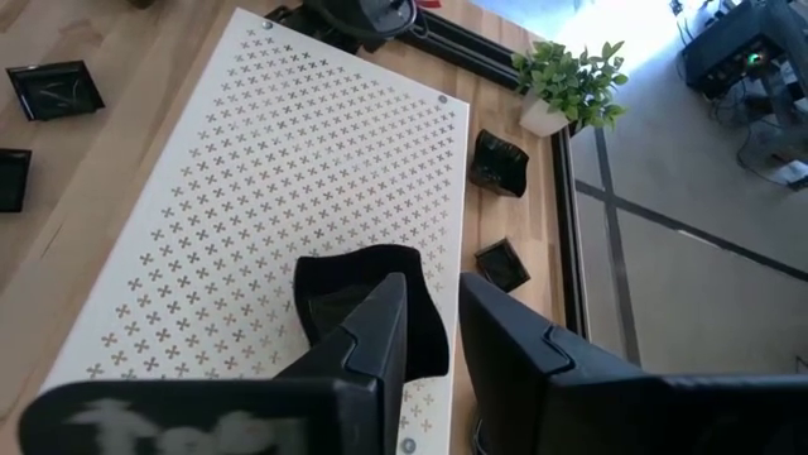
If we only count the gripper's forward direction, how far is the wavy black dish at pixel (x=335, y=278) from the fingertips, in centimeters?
Approx. 13.1 centimeters
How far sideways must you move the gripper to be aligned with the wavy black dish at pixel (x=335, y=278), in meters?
Left 0.052 meters
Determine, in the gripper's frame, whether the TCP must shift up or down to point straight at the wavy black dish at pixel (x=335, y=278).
Down
